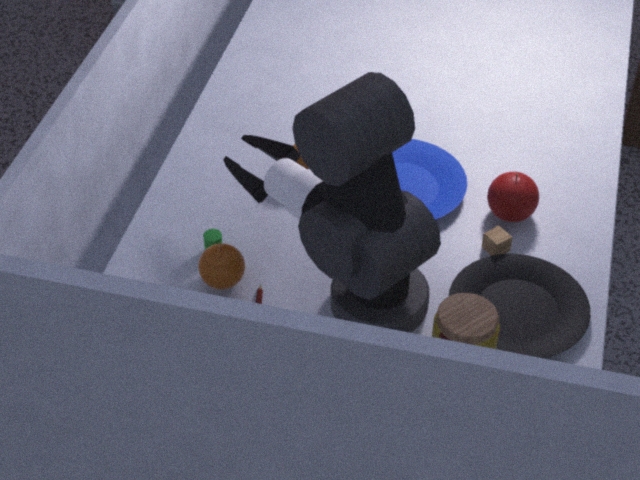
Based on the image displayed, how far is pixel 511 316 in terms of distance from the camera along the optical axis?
156.0 cm

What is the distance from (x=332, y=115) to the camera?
4.407ft

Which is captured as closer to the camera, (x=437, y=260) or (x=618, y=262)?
(x=437, y=260)

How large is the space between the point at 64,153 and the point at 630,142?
188.1cm

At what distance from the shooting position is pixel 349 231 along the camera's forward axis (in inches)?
56.02

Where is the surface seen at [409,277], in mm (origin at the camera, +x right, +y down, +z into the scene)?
(126, 53, 1519)

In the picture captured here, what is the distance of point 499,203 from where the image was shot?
1.665m

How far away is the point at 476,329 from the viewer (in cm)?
138.6

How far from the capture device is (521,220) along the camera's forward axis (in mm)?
1684

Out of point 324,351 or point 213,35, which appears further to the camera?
point 213,35

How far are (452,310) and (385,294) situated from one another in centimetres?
12.8

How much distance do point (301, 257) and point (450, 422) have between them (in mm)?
726

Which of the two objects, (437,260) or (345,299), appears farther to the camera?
(437,260)

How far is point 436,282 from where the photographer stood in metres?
1.612

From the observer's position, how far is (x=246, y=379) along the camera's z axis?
3.219 ft

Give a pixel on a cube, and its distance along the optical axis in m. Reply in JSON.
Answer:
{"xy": [496, 241], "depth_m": 1.630}

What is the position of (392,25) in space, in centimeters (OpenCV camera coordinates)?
(14.1, -41.6, 209.9)

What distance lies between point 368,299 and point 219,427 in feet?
1.551
